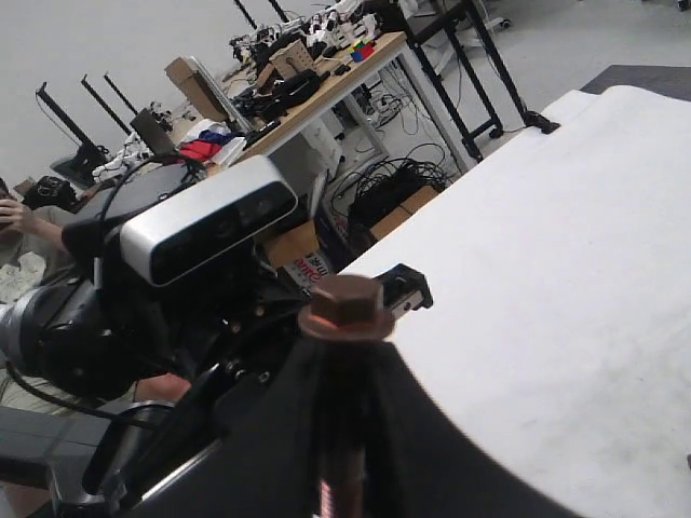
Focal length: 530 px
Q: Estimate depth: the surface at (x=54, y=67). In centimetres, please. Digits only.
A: 348.7
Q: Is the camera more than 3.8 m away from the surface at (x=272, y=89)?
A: no
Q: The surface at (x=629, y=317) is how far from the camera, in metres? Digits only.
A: 0.431
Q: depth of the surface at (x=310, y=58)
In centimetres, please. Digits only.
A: 196.9
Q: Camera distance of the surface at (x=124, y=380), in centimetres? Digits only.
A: 30.4
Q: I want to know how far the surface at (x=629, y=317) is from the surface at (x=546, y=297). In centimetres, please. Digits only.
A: 8.0
